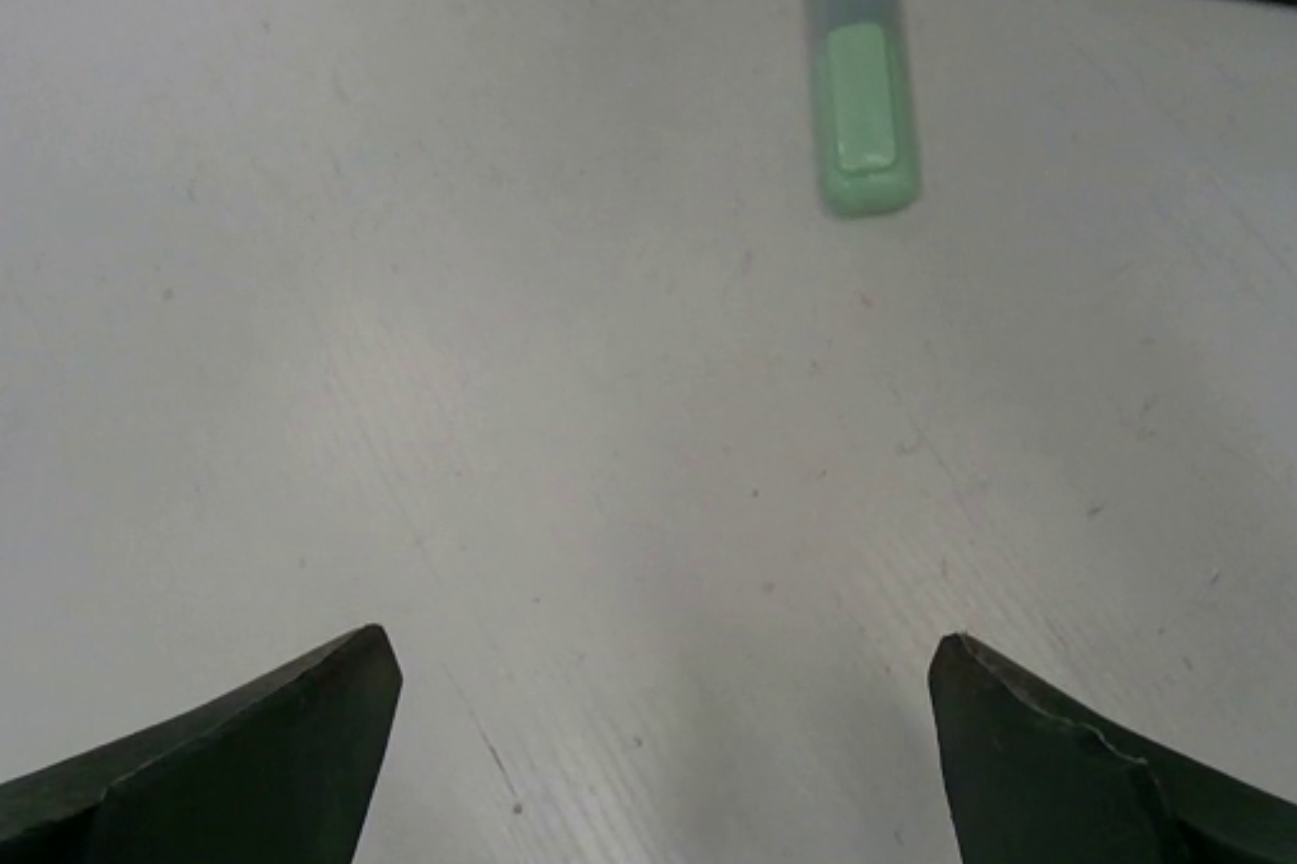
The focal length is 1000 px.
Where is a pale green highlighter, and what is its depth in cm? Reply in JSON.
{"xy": [862, 82], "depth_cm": 24.7}
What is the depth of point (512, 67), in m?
0.28
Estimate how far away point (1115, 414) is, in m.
0.24
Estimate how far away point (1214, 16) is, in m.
0.25
